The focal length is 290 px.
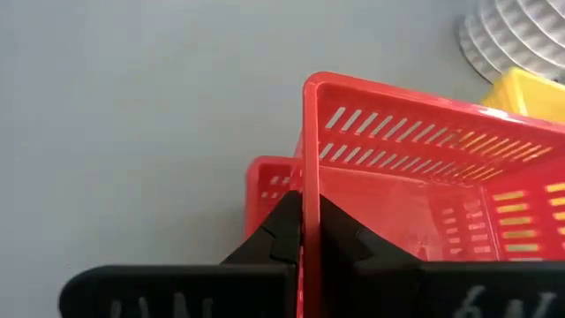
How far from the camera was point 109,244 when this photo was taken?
17.1 cm

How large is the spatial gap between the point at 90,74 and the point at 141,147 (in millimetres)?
66

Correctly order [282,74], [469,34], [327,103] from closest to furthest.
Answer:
[327,103], [282,74], [469,34]

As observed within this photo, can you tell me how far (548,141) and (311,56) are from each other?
188 millimetres

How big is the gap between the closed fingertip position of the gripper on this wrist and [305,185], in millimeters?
25

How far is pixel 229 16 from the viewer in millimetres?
260

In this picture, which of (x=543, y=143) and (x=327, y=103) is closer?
(x=327, y=103)

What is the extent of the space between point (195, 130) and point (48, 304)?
13.1 centimetres

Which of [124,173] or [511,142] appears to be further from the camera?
[124,173]

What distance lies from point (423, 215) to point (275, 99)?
142mm

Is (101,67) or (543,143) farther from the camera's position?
(101,67)

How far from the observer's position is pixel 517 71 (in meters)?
0.245

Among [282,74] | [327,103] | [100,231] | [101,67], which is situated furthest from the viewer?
[282,74]

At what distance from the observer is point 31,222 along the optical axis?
164mm

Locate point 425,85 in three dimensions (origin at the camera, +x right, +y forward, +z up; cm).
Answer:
(15.6, 30.7, 7.7)

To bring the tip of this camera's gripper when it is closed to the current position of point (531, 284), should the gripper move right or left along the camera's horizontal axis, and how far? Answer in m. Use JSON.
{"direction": "right", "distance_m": 0.020}

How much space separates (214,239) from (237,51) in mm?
157

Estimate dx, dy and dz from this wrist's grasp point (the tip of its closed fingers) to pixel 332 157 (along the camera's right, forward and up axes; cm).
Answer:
(1.7, 4.4, 1.8)

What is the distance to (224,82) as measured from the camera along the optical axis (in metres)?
0.234

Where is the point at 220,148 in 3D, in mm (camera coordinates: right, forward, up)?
(-44, 213, 6)

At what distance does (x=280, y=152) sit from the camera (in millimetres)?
227

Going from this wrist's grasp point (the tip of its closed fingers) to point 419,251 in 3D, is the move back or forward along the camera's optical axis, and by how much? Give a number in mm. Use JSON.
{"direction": "forward", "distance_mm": 48}

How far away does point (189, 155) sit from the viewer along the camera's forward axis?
8.05 inches

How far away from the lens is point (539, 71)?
0.308 meters

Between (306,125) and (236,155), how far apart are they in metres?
0.127

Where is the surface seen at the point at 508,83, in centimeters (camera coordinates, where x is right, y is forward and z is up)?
(19.7, 24.5, 6.3)

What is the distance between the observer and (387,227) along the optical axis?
0.157 metres
